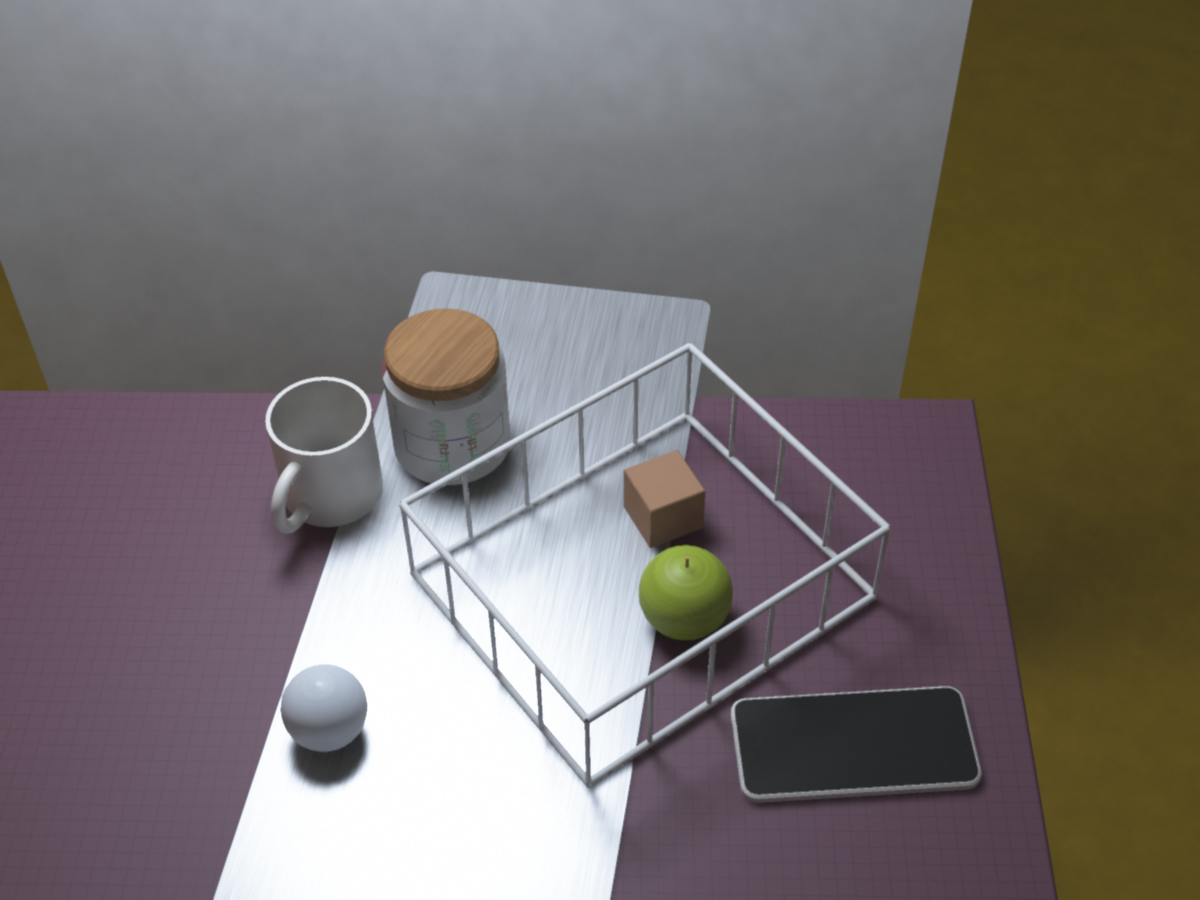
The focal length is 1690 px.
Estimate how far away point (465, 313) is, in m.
1.233
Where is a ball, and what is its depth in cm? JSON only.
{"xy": [324, 707], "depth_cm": 108.0}
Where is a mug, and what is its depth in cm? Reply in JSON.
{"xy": [328, 474], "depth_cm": 119.8}
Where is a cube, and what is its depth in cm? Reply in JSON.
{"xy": [663, 498], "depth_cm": 120.1}
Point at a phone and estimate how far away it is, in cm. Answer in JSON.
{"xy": [854, 744], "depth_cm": 111.2}
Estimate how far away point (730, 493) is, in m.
1.263
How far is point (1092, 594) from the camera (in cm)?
235.2
